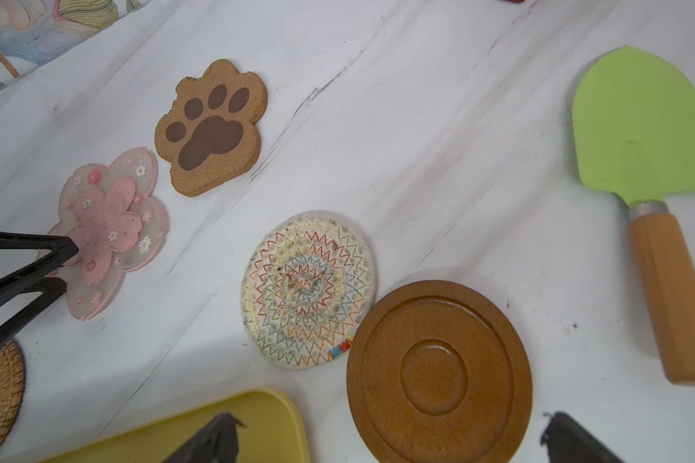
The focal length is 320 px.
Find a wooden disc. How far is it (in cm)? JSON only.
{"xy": [439, 371], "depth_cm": 19.3}
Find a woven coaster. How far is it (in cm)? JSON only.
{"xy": [307, 291], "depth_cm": 22.5}
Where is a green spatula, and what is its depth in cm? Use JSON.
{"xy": [642, 142], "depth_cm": 19.3}
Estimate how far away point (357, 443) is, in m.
0.201
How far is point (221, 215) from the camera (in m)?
0.267
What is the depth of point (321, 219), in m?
0.236
